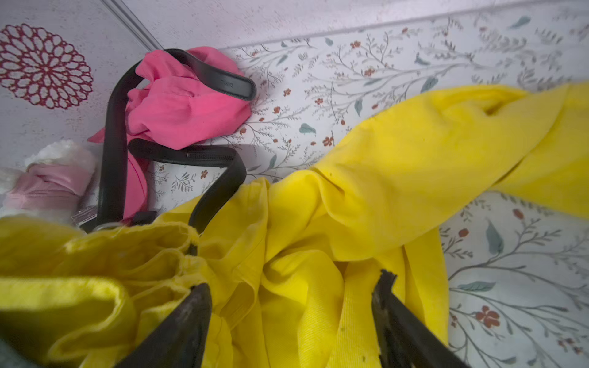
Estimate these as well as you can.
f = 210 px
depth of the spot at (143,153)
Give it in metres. It's roughly 0.406 metres from the lens.
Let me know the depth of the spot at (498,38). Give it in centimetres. Looks like 28.0 centimetres.
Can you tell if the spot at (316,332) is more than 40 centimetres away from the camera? No.
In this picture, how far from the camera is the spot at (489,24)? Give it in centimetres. Somewhere near 29.4 centimetres.
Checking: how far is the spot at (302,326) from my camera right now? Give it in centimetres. Estimated at 16.2 centimetres.
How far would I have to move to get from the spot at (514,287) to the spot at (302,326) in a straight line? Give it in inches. approx 7.5 inches
